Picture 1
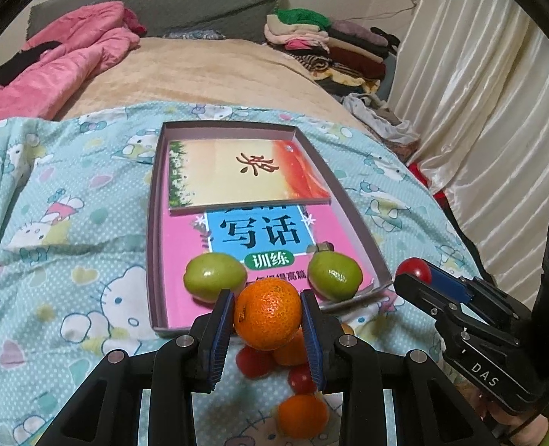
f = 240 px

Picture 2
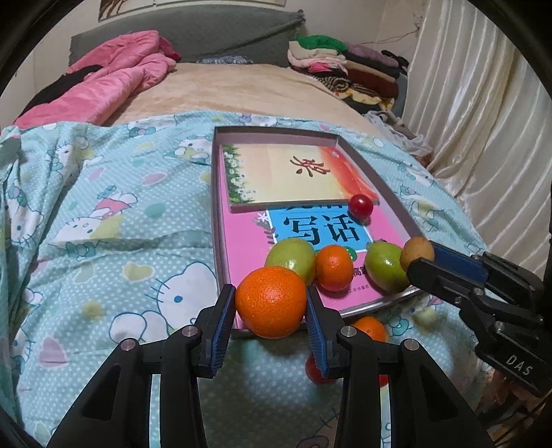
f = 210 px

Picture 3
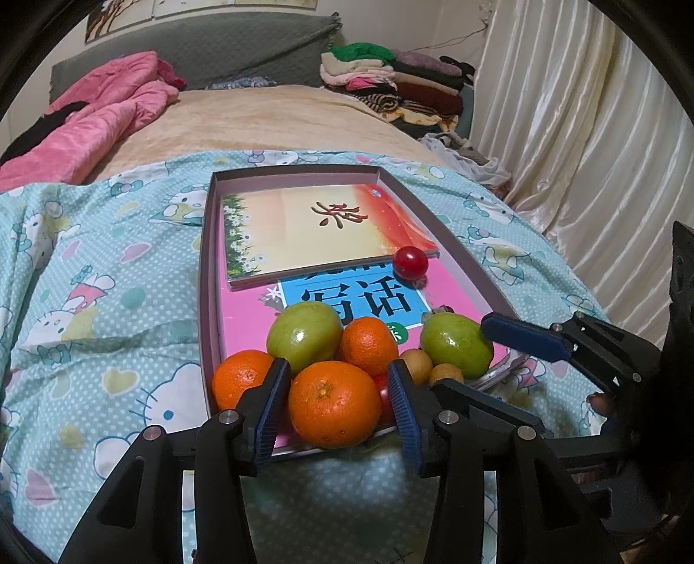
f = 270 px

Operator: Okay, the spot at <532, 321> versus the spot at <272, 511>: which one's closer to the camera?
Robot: spot at <272, 511>
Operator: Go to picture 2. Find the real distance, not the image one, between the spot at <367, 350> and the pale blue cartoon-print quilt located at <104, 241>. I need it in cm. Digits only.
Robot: 21.9
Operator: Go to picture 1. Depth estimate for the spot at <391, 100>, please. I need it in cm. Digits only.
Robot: 146.5
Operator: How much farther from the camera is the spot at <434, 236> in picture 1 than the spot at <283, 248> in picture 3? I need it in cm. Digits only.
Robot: 12.1
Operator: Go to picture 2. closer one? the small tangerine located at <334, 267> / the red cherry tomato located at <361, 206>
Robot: small tangerine
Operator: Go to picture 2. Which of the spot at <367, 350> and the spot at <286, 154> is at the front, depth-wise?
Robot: spot at <367, 350>
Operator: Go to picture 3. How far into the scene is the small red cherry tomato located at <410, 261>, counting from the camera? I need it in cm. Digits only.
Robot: 21.7
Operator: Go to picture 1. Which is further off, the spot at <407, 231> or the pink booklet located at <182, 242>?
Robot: spot at <407, 231>
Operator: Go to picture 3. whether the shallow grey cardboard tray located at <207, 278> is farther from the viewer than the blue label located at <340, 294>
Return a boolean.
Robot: false
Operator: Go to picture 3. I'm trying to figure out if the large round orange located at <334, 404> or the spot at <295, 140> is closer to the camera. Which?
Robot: large round orange located at <334, 404>
